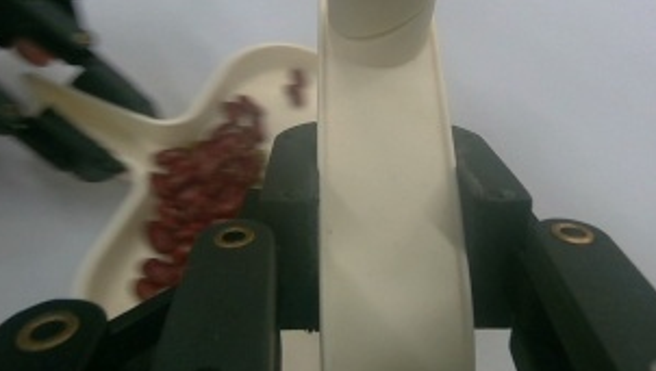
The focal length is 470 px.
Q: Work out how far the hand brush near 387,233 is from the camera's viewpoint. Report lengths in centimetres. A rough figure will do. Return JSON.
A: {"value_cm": 8}
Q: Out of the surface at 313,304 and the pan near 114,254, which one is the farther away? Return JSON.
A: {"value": "pan near 114,254"}
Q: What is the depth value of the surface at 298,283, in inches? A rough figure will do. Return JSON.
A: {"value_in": 3}
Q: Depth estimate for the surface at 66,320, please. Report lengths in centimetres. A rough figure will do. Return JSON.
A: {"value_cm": 6}
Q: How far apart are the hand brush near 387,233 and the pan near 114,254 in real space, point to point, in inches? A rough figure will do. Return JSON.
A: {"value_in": 6}
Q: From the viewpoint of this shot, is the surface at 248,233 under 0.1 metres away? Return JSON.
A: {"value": true}
